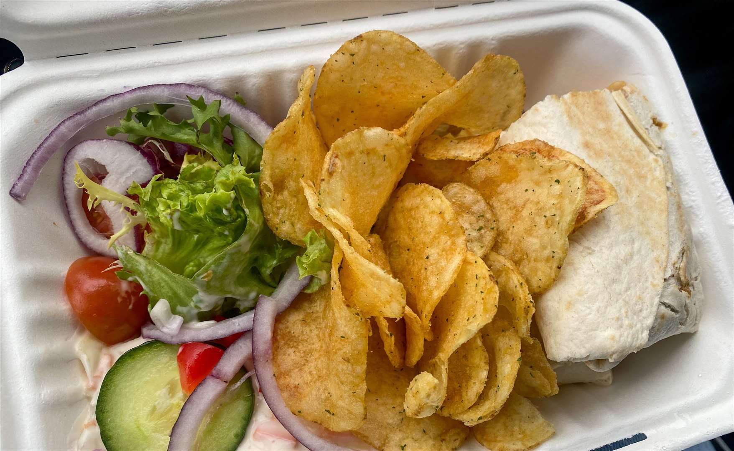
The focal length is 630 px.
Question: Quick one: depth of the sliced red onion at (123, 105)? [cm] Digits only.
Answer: 20.0

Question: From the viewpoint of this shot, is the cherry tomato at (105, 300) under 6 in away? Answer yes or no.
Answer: No

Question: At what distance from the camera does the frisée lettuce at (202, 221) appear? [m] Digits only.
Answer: 0.189

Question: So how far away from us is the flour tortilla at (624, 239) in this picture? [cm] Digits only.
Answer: 18.6

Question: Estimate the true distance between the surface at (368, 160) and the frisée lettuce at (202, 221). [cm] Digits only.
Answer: 5.3

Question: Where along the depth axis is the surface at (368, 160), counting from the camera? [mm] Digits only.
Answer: 184

